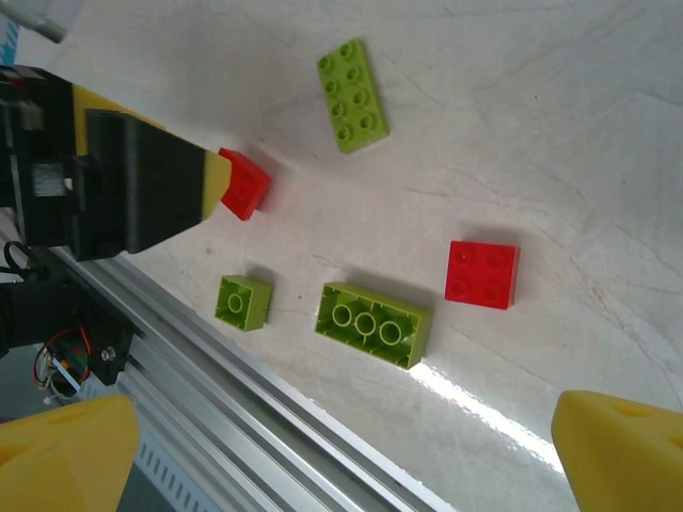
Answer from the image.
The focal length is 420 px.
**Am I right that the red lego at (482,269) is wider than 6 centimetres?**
no

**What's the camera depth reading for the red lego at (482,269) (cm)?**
20.9 centimetres

